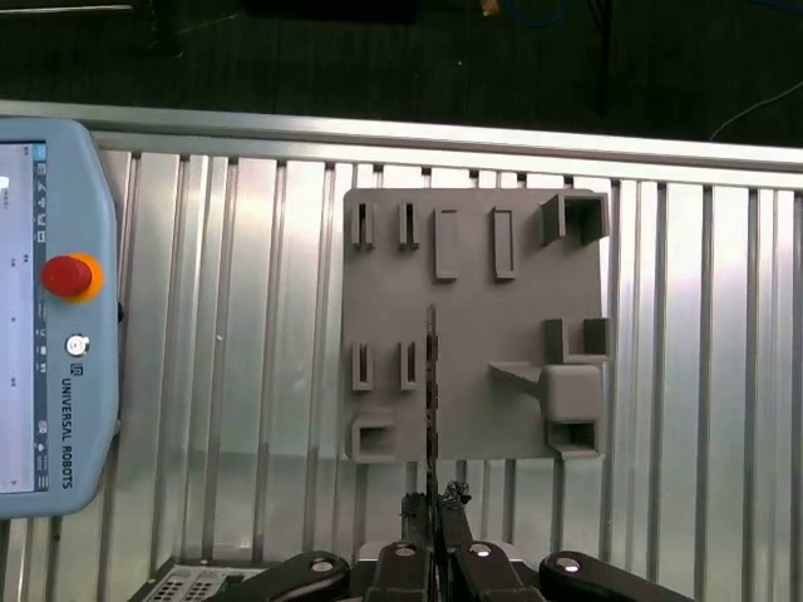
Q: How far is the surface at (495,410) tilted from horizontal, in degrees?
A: 2
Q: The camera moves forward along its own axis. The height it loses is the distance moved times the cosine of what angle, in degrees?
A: 4
